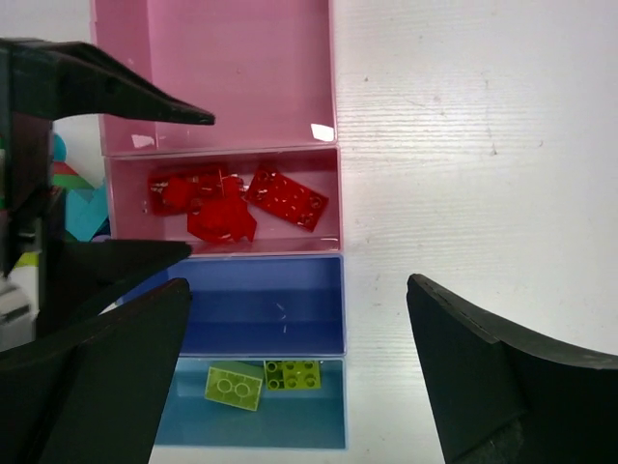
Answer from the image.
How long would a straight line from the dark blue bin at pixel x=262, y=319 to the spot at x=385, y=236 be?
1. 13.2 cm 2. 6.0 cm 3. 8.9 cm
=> 1
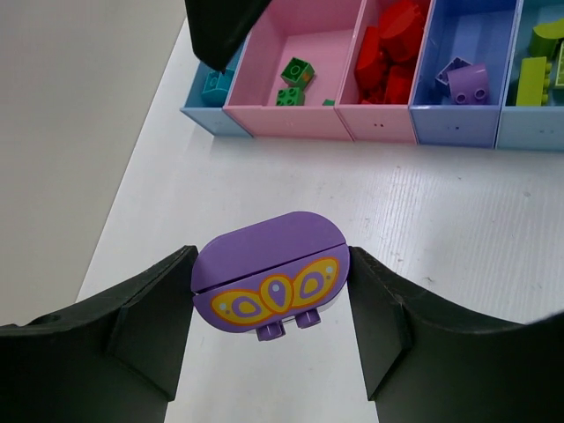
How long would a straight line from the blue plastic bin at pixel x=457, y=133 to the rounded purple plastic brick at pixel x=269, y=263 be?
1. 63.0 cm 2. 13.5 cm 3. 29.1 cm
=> 3
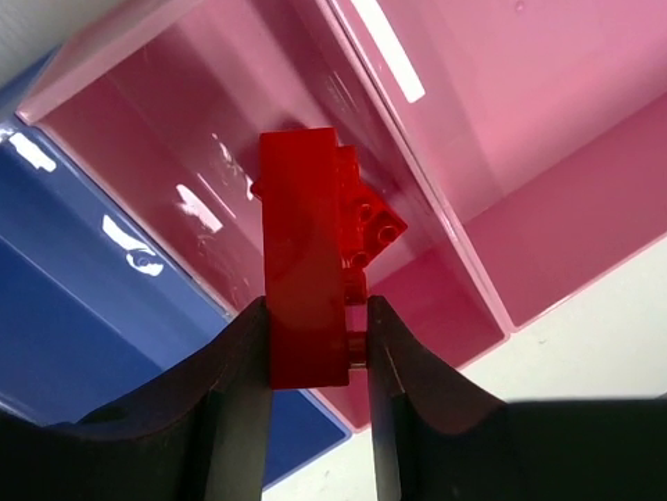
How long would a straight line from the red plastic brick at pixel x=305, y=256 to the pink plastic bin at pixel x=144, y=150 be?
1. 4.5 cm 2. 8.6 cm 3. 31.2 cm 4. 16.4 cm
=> 2
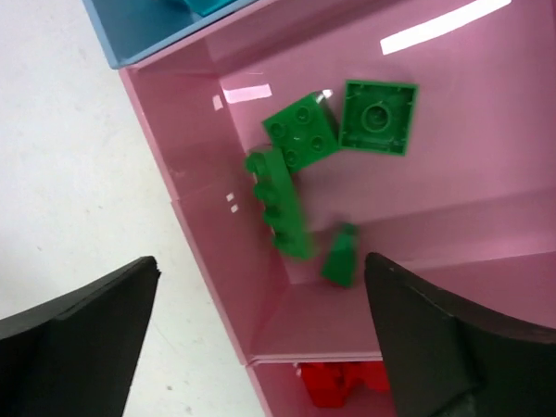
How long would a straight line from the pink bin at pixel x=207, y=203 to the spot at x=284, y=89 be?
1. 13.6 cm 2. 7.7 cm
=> 2
